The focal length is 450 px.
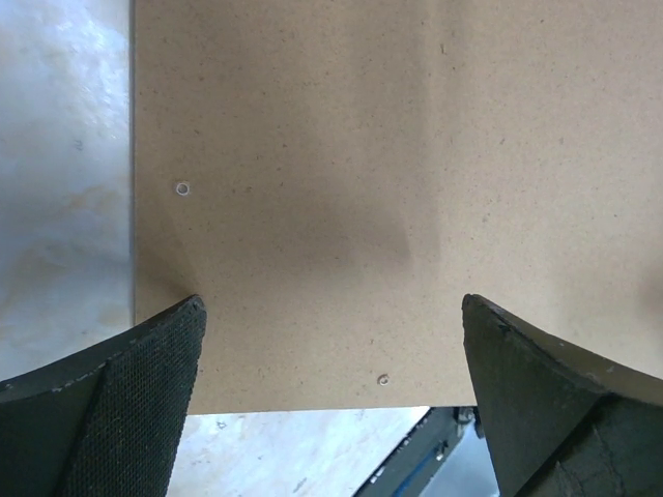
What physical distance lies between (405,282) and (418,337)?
0.026 metres

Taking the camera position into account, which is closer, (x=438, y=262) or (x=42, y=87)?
(x=42, y=87)

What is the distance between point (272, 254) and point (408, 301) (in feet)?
0.186

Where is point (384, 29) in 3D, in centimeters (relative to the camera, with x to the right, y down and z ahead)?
(1.7, -6.9, 14.0)

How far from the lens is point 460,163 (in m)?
0.160

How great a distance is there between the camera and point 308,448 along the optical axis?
0.885 feet

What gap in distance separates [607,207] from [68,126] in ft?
0.623

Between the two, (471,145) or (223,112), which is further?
(471,145)

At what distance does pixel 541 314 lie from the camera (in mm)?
187

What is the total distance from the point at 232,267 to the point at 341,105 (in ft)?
0.208

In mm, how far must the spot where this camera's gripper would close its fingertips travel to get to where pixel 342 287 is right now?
15

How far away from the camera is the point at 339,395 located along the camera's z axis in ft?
0.594

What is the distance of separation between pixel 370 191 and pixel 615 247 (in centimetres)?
11.0

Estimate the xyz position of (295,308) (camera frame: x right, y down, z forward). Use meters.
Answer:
(-0.013, 0.021, 0.160)

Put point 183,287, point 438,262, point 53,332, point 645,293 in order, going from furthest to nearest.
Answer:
point 645,293, point 438,262, point 183,287, point 53,332

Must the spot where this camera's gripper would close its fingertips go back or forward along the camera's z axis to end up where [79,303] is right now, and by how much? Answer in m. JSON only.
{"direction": "back", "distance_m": 0.019}

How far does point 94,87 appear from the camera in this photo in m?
0.114

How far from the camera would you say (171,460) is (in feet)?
0.392

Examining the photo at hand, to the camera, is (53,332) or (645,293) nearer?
(53,332)

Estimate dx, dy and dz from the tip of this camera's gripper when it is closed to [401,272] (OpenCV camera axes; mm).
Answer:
(26, -10, 18)

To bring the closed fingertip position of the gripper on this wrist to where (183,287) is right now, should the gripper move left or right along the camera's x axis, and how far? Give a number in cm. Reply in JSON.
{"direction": "left", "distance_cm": 4.9}

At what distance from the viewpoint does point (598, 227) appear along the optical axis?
0.588ft

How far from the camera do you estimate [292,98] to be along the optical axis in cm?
13.6

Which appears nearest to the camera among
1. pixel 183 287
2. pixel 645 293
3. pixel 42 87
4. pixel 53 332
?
pixel 42 87

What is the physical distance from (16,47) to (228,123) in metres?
0.053

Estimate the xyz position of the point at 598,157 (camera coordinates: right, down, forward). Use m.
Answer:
(0.104, -0.035, 0.174)

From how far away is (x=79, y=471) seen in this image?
0.075 metres
